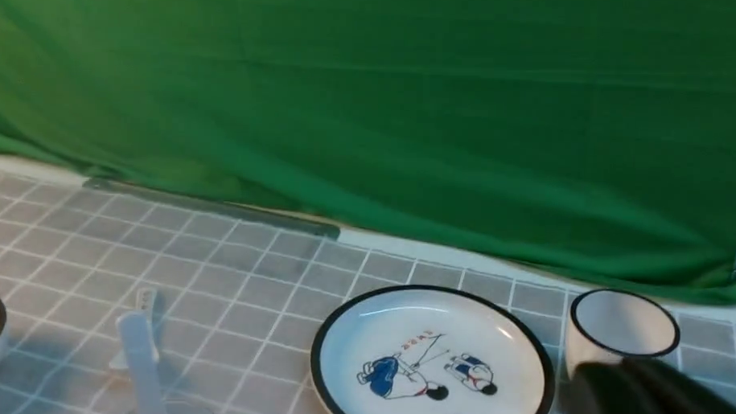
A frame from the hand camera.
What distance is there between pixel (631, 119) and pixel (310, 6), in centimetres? 29.8 cm.
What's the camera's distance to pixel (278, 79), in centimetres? 71.0 cm.
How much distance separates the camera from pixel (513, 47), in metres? 0.631 m.
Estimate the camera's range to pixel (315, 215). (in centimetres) 76.5 cm.
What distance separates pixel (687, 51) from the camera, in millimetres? 594 mm.
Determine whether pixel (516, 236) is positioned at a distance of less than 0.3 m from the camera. No.
